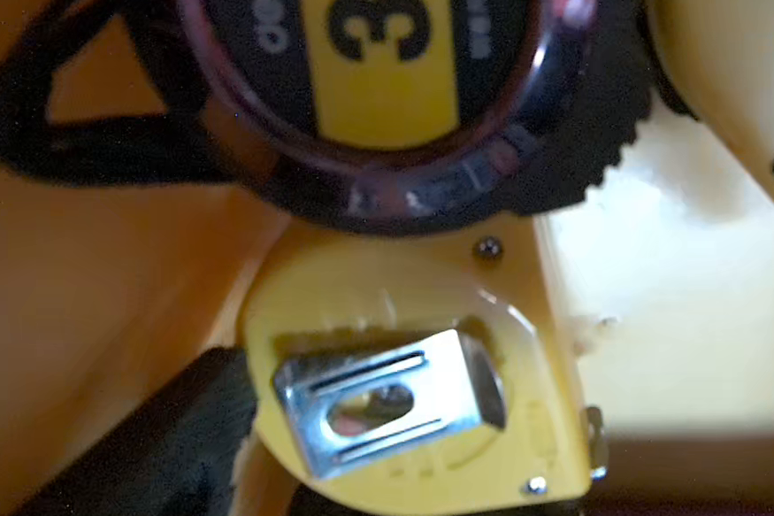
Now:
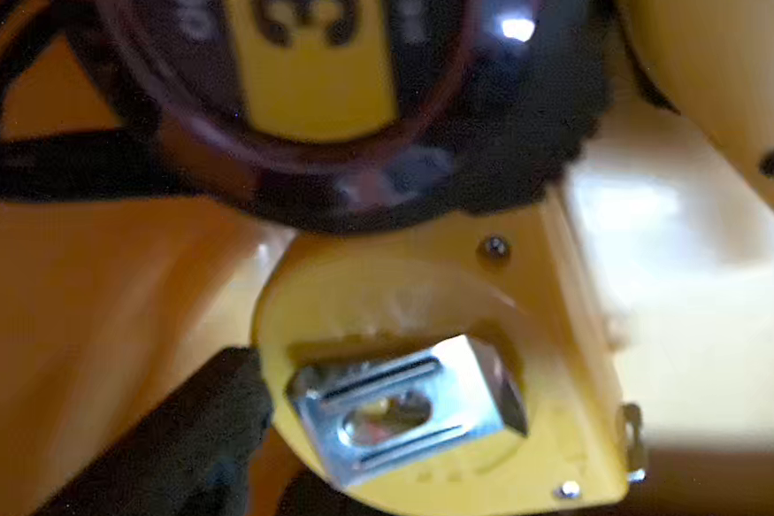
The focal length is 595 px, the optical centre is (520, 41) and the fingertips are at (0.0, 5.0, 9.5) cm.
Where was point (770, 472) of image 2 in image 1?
[754, 456]
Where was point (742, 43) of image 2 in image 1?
[760, 55]
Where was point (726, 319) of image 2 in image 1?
[715, 309]
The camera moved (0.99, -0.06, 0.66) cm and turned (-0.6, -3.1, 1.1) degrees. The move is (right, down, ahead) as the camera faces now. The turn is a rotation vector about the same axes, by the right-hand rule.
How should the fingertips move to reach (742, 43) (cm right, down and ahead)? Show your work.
Same point in image 1: (760, 55)
Lens distortion: small
Without the rotation = (760, 55) rotated by (0.6, 3.1, -1.1) degrees = (798, 44)
Parallax in x = 798 − 742 = 56 px
Pixels from centre = 798 − 520 = 278 px
Depth = (focal length × move right − pixels from centre × move ahead) / parallax = (595 × 0.99 − 278 × 0.66) / 56 = (589.05 − 183.48) / 56 = 405.57 / 56 = 7.2 cm
Right of the camera = (x − centre x) × depth / focal length = (742 − 520) × 7.2 / 595 = 2.7 cm
Down from the camera = (y − centre y) × depth / focal length = (43 − 41) × 7.2 / 595 = 0.0 cm
Offset = (right, down, depth) − fingertips = (2.7, 0.0, 7.2) − (0.0, 5.0, 9.5) = (2.7, -5.0, -2.3) cm
Between the fingers? no
